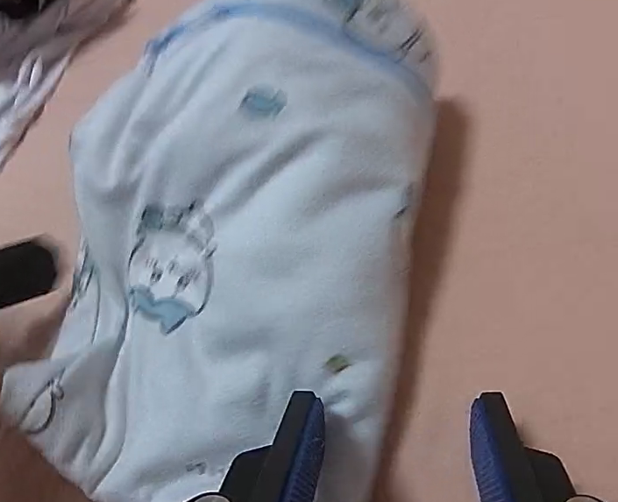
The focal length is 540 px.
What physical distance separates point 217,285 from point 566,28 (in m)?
0.183

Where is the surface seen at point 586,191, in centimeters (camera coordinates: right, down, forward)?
(9.0, -2.1, 16.0)

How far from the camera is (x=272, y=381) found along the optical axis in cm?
13.3

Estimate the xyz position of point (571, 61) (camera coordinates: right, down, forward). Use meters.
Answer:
(0.104, -0.079, 0.192)

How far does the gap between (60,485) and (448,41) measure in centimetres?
24.1

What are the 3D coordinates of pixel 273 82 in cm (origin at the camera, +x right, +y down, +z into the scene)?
(-1.0, -4.6, 14.4)

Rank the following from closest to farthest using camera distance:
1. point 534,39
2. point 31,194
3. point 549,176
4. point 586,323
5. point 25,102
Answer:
point 586,323 → point 549,176 → point 534,39 → point 31,194 → point 25,102

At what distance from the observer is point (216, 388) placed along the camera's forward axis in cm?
13.6

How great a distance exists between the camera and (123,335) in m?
0.164

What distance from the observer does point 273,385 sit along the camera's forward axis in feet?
0.434

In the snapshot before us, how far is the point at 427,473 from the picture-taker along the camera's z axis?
0.440 feet

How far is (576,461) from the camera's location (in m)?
0.121

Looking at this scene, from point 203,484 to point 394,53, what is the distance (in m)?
0.135

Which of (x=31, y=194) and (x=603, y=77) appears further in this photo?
(x=31, y=194)

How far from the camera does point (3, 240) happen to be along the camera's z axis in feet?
0.875

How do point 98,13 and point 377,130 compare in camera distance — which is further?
point 98,13

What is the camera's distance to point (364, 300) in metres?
0.134

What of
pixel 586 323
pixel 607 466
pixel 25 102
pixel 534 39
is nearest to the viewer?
pixel 607 466

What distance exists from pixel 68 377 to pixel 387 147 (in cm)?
12.2

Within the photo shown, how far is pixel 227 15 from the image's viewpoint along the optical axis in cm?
15.2

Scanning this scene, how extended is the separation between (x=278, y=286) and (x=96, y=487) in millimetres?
90

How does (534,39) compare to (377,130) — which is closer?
(377,130)
